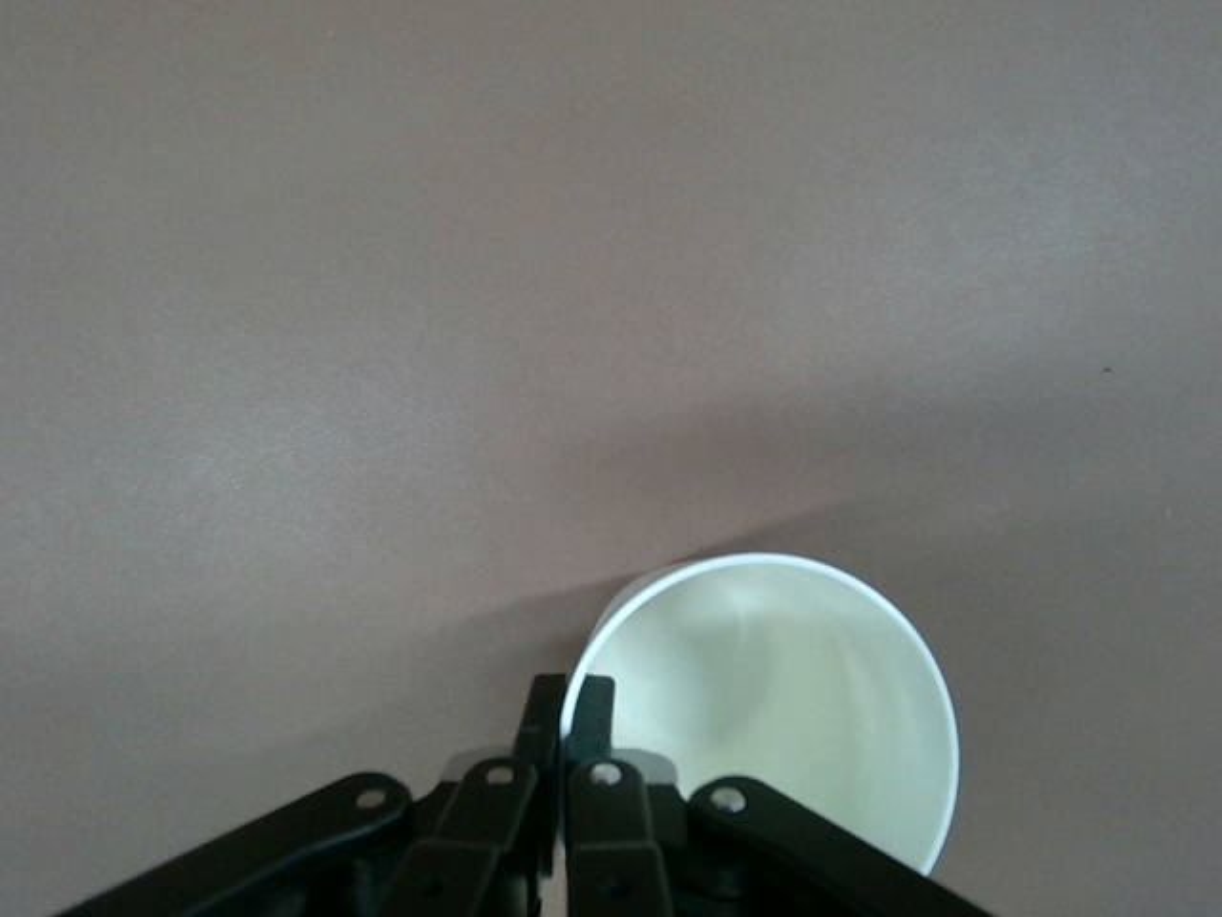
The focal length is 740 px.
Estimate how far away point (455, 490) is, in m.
0.22
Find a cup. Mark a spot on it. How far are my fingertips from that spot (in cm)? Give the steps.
Where the fingertips would meet: at (570, 746), depth ≈ 16.4 cm
Cup: at (760, 667), depth ≈ 21.2 cm
Ahead = object depth - fingertip depth = 21.2 - 16.4 = 4.8 cm
Right of the fingertips ≈ 5.2 cm
Down from the fingertips ≈ -0.5 cm
Total distance = √(ahead² + right² + down²) = √(4.8² + 5.2² + (-0.5)²) = 7.1 cm
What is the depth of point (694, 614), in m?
0.22
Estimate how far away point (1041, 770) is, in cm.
23.2
